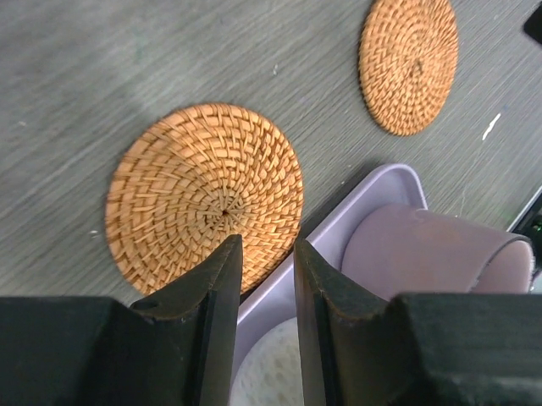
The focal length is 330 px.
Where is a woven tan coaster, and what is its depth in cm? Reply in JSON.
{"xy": [212, 173], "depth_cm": 15.9}
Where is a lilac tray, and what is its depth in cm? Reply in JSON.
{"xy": [392, 183], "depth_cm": 23.8}
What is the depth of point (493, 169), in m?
0.330
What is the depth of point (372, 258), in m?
0.209
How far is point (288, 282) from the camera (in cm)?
20.9
